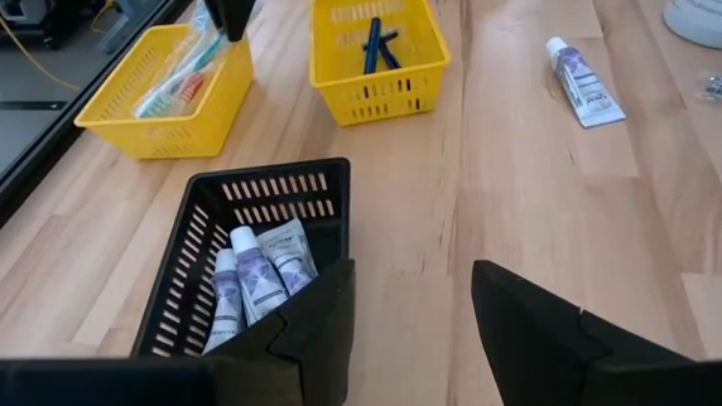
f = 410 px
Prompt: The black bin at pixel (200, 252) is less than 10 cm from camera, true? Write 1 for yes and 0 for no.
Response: 0

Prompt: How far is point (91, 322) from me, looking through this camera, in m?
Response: 0.290 m

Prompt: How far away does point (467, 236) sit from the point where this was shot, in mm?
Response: 284 mm

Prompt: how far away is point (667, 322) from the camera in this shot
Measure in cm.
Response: 22.6 cm

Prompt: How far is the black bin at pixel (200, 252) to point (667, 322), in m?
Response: 0.290 m

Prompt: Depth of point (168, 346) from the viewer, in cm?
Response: 22.9 cm

